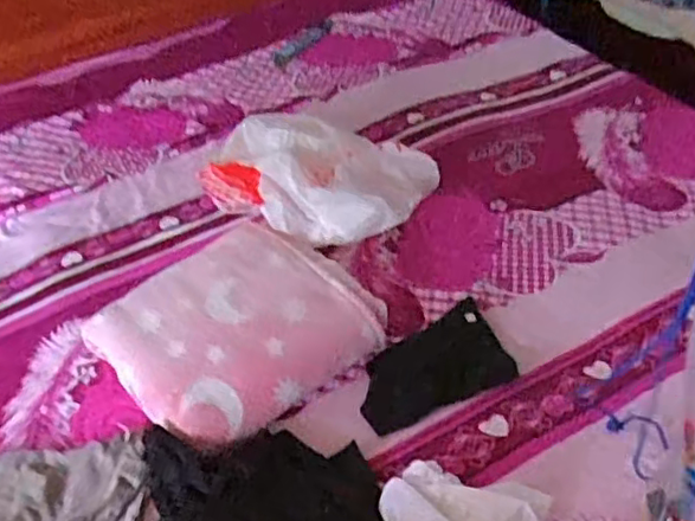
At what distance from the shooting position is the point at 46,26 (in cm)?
199.7

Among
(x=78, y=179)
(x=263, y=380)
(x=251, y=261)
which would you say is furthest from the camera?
(x=78, y=179)

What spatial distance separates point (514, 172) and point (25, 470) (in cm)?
105.1

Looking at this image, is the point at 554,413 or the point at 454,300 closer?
the point at 554,413

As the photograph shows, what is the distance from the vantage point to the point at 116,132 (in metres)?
1.686

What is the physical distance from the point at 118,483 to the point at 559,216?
34.43 inches

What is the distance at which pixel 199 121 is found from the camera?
1.727m

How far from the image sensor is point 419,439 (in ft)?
3.341

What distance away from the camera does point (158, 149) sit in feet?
5.412

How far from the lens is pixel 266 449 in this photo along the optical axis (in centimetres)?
100.2

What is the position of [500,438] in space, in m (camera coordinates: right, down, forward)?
(0.212, 0.247, 1.011)

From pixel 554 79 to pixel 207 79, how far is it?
0.840 metres

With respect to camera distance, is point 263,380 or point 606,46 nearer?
point 263,380

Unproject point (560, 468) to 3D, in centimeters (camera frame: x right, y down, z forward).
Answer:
(27.8, 27.1, 95.3)

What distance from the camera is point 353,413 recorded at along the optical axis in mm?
1058

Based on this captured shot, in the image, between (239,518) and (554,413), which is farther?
(554,413)

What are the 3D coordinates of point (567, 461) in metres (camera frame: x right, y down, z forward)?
(0.289, 0.264, 0.959)

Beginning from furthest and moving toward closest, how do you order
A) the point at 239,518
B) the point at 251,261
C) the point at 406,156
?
the point at 406,156 → the point at 251,261 → the point at 239,518

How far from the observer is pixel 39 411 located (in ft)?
3.725

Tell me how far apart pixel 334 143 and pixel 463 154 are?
0.361 meters

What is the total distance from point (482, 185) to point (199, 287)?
0.622 meters

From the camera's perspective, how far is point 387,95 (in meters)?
1.808

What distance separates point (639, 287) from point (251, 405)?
0.681 m
